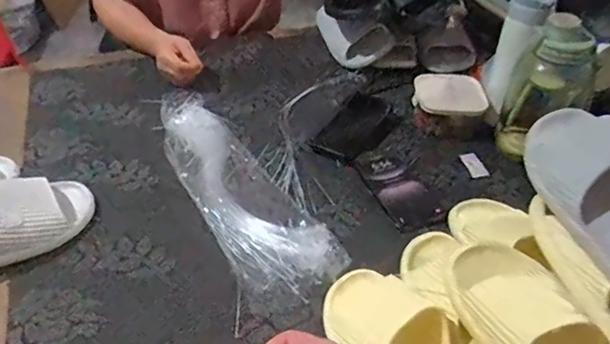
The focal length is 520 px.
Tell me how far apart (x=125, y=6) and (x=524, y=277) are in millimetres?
914

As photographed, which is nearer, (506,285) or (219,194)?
(506,285)

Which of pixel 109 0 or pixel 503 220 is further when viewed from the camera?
pixel 109 0

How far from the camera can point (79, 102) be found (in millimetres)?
905

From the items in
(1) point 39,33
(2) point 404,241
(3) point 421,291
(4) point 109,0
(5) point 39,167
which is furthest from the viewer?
(1) point 39,33

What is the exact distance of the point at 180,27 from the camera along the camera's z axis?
1127mm

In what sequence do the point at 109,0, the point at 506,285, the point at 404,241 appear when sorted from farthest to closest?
the point at 109,0 → the point at 404,241 → the point at 506,285

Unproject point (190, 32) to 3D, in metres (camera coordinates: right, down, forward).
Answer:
(-0.250, -0.306, 1.131)

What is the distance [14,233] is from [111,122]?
0.28 meters

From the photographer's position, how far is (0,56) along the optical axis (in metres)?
1.96

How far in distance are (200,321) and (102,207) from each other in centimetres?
24.1

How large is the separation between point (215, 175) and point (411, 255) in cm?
29.7

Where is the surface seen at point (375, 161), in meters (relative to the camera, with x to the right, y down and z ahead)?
(0.107, -0.017, 0.788)

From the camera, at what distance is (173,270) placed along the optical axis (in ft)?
2.09

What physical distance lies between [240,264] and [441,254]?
24.3cm

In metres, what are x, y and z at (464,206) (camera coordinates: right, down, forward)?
(0.216, 0.047, 0.698)

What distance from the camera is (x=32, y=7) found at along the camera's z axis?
2.49 meters

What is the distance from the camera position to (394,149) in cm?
79.5

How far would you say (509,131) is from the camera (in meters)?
0.78

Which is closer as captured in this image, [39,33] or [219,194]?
[219,194]

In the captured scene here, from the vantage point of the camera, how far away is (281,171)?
777 millimetres

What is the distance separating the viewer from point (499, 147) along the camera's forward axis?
31.13 inches

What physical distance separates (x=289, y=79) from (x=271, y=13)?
0.923 feet
